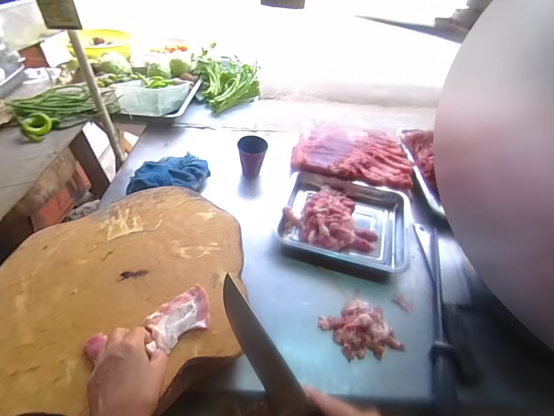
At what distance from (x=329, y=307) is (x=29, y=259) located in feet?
1.768

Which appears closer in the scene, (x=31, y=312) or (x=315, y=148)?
(x=31, y=312)

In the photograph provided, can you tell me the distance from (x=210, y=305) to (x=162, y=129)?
2.286 ft

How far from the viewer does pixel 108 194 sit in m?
0.758

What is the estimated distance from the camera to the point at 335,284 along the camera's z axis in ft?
2.067

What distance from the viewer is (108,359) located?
350mm

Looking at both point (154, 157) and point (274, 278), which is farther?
point (154, 157)

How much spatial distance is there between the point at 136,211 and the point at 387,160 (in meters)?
0.660

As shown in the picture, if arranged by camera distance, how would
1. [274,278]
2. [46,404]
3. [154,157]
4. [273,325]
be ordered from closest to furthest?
1. [46,404]
2. [273,325]
3. [274,278]
4. [154,157]

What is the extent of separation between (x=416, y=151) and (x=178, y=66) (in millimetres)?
883

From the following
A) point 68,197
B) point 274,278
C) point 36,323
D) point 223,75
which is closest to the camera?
point 36,323

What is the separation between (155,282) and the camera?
496mm

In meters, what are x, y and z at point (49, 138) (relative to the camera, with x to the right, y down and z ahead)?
(-0.491, -0.149, 0.643)

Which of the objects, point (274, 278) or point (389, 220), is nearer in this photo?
point (274, 278)

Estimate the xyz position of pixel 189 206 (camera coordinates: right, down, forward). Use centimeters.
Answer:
(-18.2, -0.4, 62.2)

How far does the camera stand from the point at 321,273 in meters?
0.644

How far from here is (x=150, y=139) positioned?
0.924 meters

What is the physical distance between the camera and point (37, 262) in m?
0.495

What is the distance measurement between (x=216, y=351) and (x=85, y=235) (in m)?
0.326

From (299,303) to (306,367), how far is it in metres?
0.117

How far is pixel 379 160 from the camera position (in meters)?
0.849

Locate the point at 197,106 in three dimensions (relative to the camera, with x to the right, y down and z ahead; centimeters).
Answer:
(-29.0, -37.0, 108.7)

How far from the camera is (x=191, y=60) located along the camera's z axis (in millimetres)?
1161
